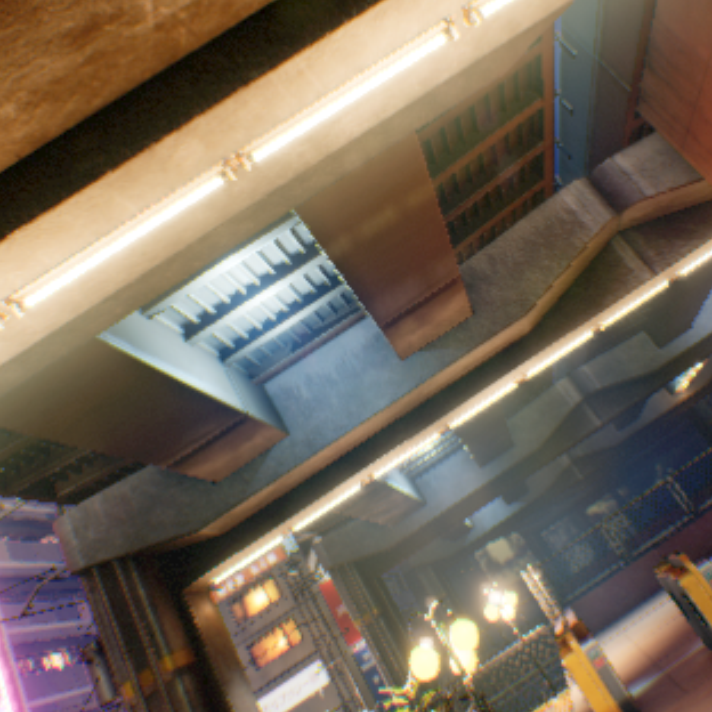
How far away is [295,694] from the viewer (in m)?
49.9

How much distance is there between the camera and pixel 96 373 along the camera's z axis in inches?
451

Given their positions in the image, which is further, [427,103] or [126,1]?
[427,103]

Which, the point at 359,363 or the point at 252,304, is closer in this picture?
the point at 252,304

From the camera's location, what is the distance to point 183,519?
18.5 metres

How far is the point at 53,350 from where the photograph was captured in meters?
8.84

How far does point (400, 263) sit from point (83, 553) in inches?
438

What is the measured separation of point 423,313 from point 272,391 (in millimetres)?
4622

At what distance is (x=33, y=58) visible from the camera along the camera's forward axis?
5.38 meters

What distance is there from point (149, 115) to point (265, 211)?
268 cm

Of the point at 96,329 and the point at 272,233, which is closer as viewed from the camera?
the point at 96,329

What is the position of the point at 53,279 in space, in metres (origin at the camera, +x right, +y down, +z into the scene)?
(-2.73, -0.74, 6.71)

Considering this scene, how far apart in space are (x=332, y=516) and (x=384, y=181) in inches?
1150

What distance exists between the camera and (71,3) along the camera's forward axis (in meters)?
5.13

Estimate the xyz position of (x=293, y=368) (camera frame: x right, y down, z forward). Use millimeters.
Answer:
(-1556, 183, 18753)

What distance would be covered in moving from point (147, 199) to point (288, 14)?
2.04 metres

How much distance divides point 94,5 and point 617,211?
15.5 m

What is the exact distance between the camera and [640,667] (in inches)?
488

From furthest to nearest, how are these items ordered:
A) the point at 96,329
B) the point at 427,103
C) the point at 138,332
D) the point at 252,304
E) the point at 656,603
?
the point at 656,603 → the point at 252,304 → the point at 138,332 → the point at 96,329 → the point at 427,103

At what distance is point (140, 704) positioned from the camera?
58.8ft

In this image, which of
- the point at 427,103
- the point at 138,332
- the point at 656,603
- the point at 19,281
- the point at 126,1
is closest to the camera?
the point at 126,1

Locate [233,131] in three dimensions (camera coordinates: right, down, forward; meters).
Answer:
(-1.06, -1.99, 6.21)

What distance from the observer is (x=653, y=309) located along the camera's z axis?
34.6 meters
